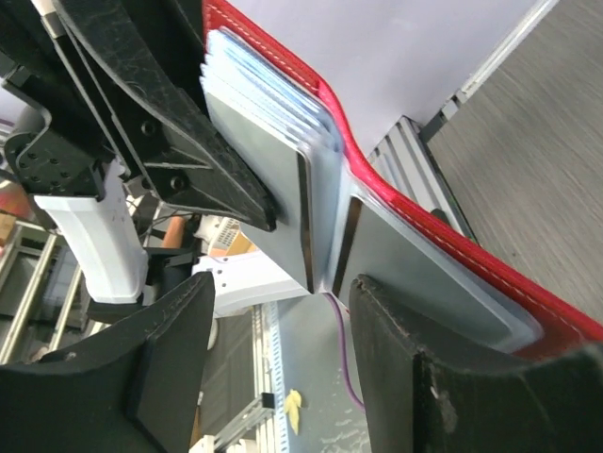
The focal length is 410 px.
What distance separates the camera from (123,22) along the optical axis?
15.7cm

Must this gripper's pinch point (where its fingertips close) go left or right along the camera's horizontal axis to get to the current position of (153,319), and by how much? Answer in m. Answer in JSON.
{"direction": "left", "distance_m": 0.027}

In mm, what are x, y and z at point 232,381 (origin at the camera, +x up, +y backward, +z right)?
(-1183, -3070, -530)

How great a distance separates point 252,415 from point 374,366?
787mm

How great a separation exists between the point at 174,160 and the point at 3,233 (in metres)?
4.260

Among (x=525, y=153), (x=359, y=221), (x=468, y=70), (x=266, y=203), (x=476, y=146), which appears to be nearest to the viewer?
(x=359, y=221)

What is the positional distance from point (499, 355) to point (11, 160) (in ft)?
1.054

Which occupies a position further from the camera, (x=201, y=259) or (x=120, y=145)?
(x=201, y=259)

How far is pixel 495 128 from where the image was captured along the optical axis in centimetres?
51.9

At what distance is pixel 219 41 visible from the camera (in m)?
0.129

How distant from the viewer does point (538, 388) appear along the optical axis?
0.141 ft

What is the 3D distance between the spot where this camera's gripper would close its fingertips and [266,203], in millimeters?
29

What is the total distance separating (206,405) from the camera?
134.75 inches

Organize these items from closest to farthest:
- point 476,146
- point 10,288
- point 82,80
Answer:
point 82,80, point 476,146, point 10,288

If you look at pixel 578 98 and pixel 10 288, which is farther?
pixel 10 288

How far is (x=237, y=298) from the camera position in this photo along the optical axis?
1.500 feet

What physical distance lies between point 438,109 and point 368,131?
120 mm

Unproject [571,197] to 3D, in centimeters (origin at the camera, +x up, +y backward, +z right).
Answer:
(2.8, -40.9, 26.6)

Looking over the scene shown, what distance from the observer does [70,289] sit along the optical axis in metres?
3.717

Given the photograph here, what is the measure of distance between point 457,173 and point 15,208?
713 mm

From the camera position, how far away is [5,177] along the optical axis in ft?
1.687

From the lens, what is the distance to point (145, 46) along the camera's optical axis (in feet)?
0.526

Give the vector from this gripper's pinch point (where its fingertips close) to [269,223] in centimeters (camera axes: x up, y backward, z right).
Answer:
(2.1, -0.7, -0.4)

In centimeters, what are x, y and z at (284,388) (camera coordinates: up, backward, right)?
(-31.1, -77.8, -3.4)

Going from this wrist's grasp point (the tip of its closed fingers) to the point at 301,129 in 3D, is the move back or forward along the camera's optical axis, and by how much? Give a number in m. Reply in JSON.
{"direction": "back", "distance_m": 0.028}

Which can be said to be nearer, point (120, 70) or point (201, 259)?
point (120, 70)

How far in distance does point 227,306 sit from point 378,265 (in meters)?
0.357
